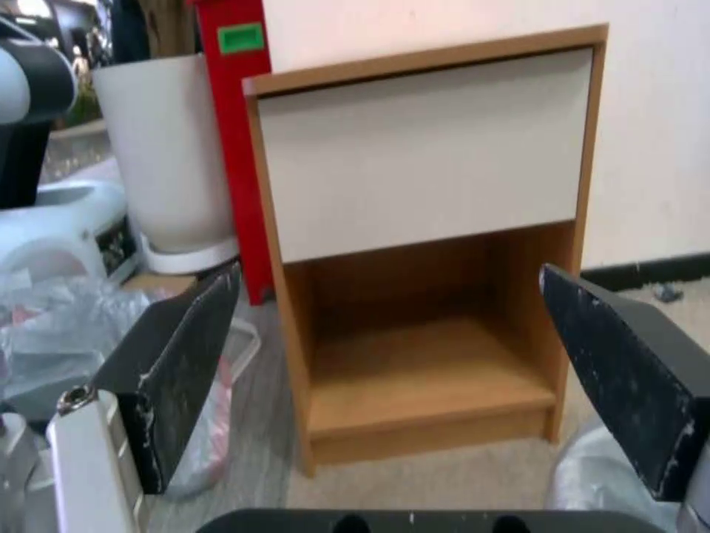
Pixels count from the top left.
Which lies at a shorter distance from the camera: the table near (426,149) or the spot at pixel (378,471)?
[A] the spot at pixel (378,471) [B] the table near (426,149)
[B] the table near (426,149)
